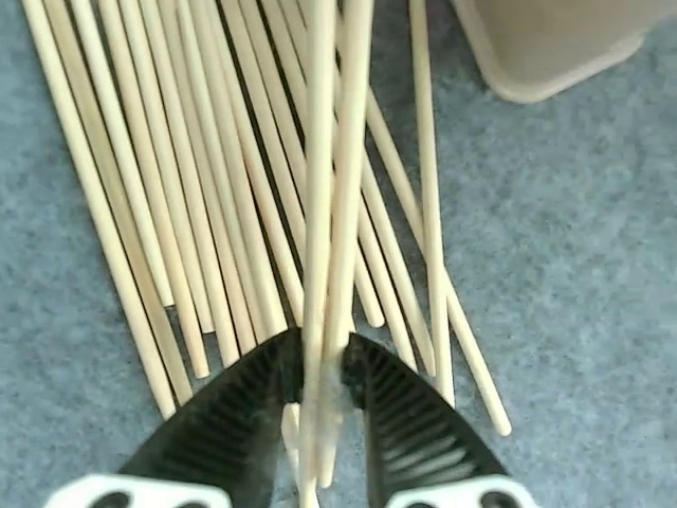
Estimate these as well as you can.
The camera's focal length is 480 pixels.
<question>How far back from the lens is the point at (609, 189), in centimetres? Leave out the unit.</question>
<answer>18.8</answer>
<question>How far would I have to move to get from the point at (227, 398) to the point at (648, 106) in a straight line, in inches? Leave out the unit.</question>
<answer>7.6</answer>
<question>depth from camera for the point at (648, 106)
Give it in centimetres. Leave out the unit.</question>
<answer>19.0</answer>
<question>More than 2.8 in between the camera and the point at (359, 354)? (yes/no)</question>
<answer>Yes</answer>
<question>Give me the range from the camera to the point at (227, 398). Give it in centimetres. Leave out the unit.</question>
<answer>9.6</answer>
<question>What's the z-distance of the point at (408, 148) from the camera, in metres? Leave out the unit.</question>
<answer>0.175</answer>
